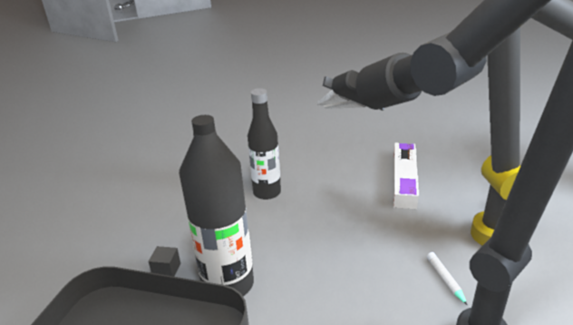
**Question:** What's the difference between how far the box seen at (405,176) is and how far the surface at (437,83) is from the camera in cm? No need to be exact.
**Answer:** 51 cm.

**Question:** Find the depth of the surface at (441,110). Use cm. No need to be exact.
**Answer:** 134 cm.

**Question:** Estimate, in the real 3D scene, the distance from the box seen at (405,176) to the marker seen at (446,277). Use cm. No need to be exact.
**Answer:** 27 cm.

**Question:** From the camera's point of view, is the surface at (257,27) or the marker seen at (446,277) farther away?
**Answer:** The surface at (257,27).

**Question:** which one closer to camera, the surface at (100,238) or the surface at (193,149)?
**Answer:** The surface at (193,149).

